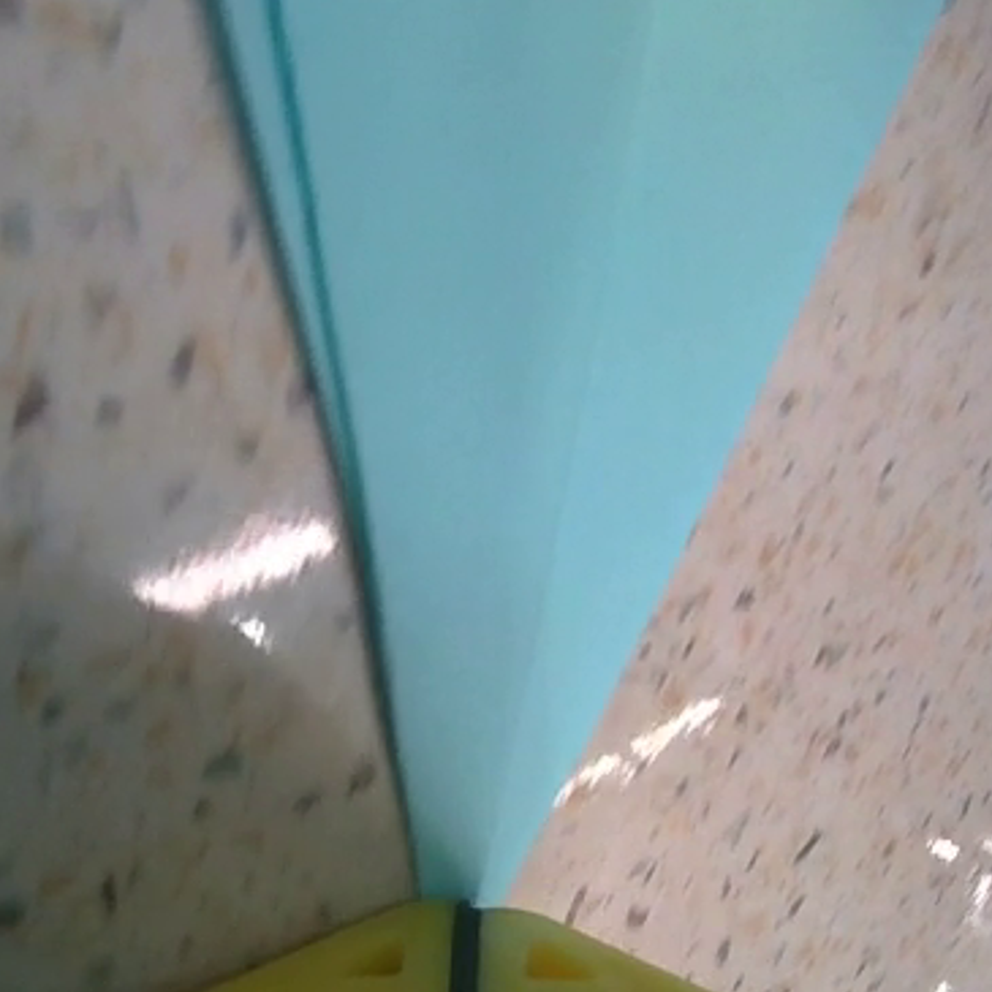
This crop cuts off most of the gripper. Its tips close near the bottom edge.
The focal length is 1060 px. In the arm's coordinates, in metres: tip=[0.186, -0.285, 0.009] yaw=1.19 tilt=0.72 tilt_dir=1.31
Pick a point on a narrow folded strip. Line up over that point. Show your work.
Narrow folded strip: at (506, 338)
Where the gripper would land: (448, 952)
Offset right in the picture: about 0.004 m
Offset up in the picture: about 0.053 m
Picture right, in the arm's axes = (cos(yaw), sin(yaw)) = (cos(1.19), sin(1.19)) = (0.372, 0.928)
Picture up, in the arm's axes = (-sin(yaw), cos(yaw)) = (-0.928, 0.372)
Move = offset right * picture right + offset up * picture up = 0.004 * (0.372, 0.928) + 0.053 * (-0.928, 0.372) = (-0.048, 0.023) m
New position = tip + move = (0.186, -0.285) + (-0.048, 0.023) = (0.138, -0.262) m
Length of the move = sqrt((-0.048)^2 + 0.023^2) = 0.053 m
Lined up to begin with (within 0.02 m)? 0.053 >= 0.02, so no
